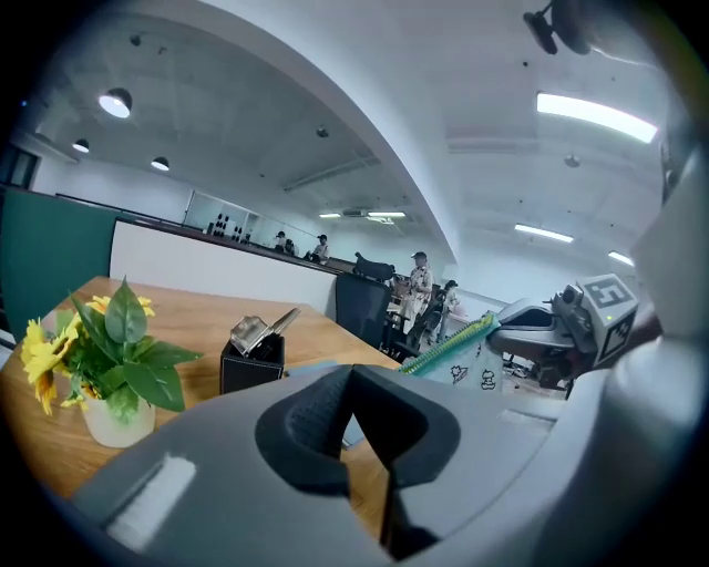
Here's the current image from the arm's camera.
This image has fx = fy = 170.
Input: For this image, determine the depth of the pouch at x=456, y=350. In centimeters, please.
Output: approximately 16.5 centimeters
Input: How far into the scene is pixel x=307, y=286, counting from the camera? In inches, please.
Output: approximately 36.9 inches
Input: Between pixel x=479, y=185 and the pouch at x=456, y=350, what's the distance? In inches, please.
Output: approximately 149.3 inches
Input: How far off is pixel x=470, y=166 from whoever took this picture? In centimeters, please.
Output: approximately 220.4 centimeters
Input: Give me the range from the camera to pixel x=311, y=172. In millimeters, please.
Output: approximately 3956 millimeters
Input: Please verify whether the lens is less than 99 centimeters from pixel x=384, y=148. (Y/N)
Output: N
